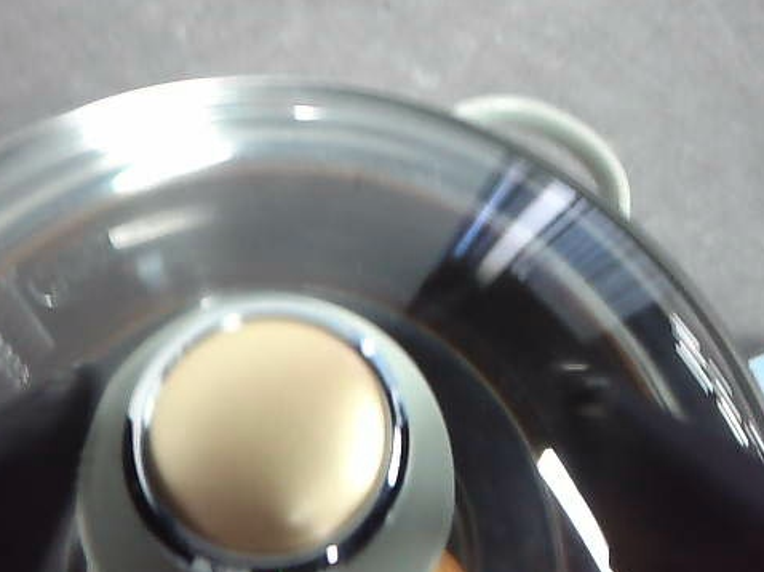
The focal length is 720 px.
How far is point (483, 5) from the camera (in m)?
0.443
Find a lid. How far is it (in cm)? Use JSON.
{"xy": [202, 243], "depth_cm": 22.3}
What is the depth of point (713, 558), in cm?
8.7
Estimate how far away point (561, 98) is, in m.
0.410
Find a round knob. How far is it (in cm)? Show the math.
Position in the image: (269, 440)
Endpoints: (148, 430), (391, 441)
Apparent size = √((391 − 148)² + (441 − 430)²) = 243 px
Physical size ≈ 4.0 cm
Depth = focal length × physical size ÷ apparent size = 720 × 4.0 ÷ 243 = 11.9 cm
